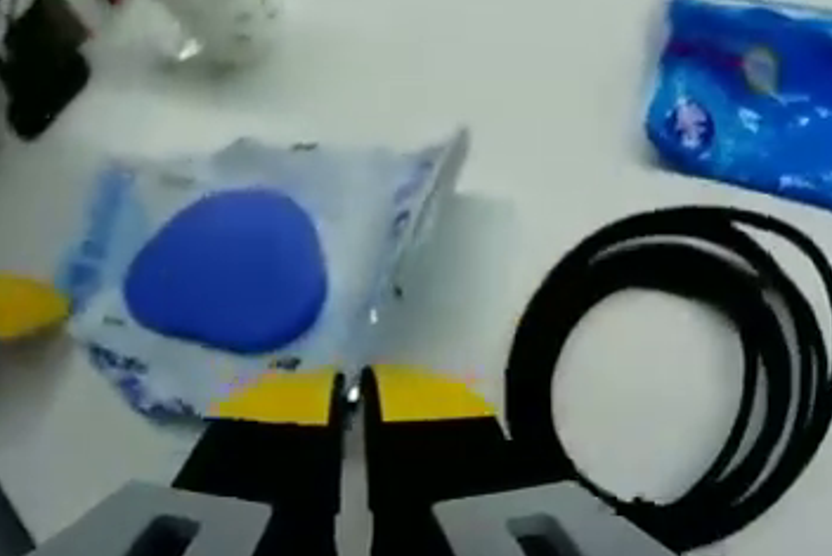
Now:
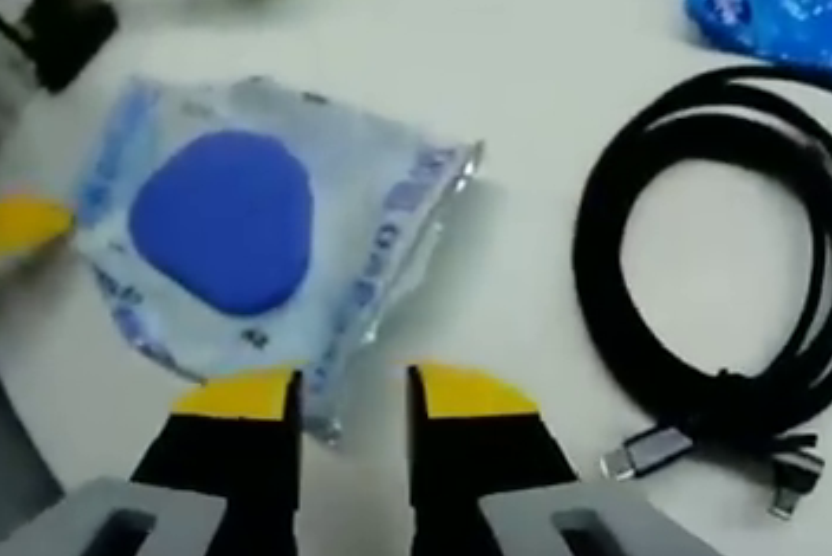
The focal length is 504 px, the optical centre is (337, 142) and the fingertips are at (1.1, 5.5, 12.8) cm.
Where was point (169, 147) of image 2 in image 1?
[156, 220]
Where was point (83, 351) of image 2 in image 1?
[82, 424]
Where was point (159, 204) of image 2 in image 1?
[154, 272]
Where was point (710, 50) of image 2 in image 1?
[666, 172]
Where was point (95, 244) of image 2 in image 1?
[89, 324]
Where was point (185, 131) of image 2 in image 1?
[170, 202]
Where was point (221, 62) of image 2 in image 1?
[189, 137]
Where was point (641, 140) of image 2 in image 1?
[584, 270]
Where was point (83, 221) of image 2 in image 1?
[76, 305]
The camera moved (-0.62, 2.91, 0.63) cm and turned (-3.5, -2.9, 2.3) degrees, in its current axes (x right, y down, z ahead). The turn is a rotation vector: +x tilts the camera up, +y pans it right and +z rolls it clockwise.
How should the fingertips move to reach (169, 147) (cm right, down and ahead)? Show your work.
Same point in image 1: (156, 220)
Lens distortion: too large to triangulate
Depth by eye: about 23.7 cm
Right of the camera: about -8.3 cm
Down from the camera: about 0.3 cm
Offset = (right, down, depth) - fingertips = (-8.3, 0.3, 23.7) - (1.1, 5.5, 12.8) = (-9.4, -5.2, 10.9) cm
Would the fingertips close on that exact spot? no
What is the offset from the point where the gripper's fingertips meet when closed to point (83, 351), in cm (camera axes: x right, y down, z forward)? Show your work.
Same point in image 1: (82, 424)
Lens distortion: too large to triangulate
Depth by eye: about 21.1 cm
Right of the camera: about -12.6 cm
Down from the camera: about 10.4 cm
Offset = (right, down, depth) - fingertips = (-12.6, 10.4, 21.1) - (1.1, 5.5, 12.8) = (-13.7, 4.9, 8.3) cm
Would the fingertips close on that exact spot? no
